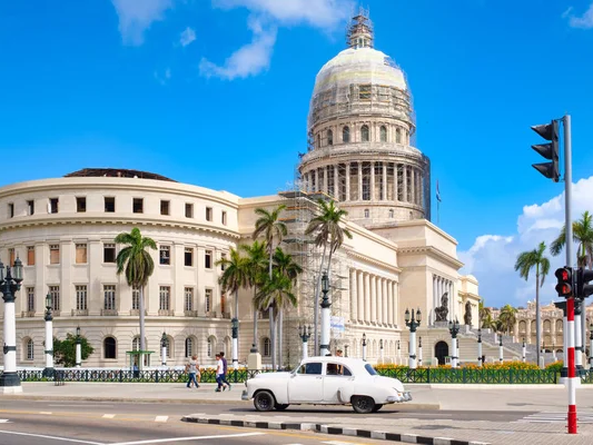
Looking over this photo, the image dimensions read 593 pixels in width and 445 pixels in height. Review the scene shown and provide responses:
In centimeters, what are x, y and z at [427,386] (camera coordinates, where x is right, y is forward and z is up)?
(598, 4082, -747)

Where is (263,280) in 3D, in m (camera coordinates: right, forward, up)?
(-2.95, 78.97, -5.16)

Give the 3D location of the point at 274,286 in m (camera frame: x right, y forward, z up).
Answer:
(-1.91, 76.92, -5.50)

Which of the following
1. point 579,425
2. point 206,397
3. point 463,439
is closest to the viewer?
point 463,439

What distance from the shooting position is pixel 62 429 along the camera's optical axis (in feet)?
68.0

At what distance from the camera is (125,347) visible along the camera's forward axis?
259 ft

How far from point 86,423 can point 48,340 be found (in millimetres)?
31838

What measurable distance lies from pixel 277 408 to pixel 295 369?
1372mm

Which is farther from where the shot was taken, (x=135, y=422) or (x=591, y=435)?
(x=135, y=422)

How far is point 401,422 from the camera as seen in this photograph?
22279mm

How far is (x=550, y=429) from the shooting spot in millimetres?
20186

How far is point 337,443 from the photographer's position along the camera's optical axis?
58.3 feet

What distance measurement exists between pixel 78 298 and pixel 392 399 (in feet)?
192

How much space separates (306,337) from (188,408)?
3432 centimetres

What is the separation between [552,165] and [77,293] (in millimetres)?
65045

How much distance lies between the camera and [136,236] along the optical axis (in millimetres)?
75486

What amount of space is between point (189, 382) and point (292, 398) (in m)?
16.0

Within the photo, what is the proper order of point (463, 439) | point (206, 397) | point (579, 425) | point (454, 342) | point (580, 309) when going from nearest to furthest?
1. point (463, 439)
2. point (579, 425)
3. point (206, 397)
4. point (580, 309)
5. point (454, 342)

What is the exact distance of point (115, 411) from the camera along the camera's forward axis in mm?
27832

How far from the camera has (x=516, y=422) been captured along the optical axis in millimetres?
22560

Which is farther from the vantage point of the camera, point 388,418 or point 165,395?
point 165,395

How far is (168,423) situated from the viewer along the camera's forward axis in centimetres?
2297

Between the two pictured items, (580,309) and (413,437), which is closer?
(413,437)
